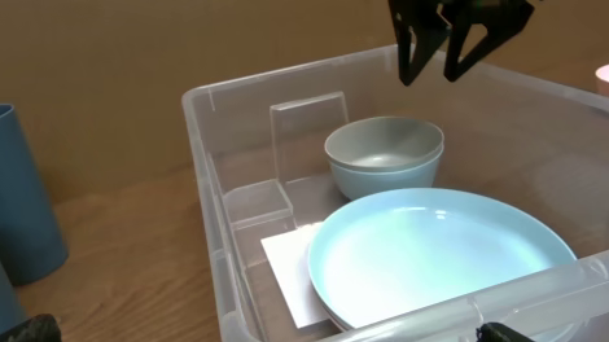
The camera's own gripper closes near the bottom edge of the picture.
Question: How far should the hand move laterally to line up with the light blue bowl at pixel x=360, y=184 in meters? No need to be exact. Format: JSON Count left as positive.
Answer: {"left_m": -0.08}

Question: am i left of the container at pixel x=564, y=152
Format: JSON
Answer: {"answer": true}

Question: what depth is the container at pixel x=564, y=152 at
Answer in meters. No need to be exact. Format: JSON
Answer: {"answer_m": 0.31}

